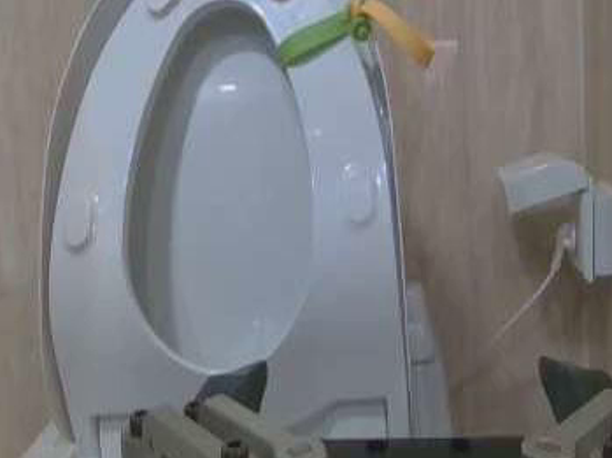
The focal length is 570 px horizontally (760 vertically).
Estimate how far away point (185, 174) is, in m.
0.651
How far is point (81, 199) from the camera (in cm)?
59.3
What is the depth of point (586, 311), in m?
0.906
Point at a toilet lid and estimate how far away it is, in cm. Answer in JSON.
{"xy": [221, 221], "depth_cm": 64.8}
